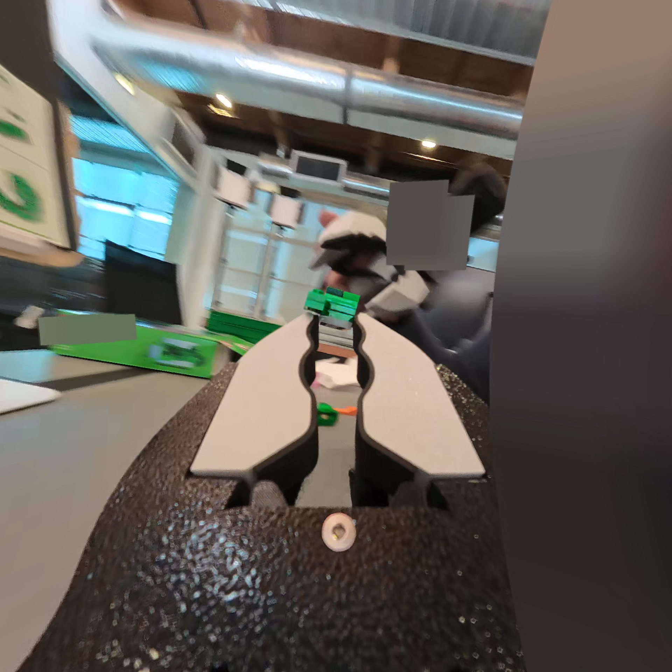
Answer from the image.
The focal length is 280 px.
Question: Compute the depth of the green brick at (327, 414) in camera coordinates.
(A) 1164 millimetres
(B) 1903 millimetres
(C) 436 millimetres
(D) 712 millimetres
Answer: (C) 436 millimetres

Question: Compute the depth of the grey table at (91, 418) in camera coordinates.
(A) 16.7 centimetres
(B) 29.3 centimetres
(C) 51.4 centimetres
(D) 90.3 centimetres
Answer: (B) 29.3 centimetres

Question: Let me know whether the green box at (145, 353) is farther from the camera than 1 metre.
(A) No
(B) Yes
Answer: (A) No

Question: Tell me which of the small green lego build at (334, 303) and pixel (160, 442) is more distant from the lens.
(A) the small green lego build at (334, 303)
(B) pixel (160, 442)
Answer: (A) the small green lego build at (334, 303)

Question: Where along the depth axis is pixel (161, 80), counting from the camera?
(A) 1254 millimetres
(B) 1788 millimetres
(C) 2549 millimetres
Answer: (C) 2549 millimetres

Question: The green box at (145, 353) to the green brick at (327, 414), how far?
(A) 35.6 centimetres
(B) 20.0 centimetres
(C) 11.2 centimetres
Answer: (A) 35.6 centimetres

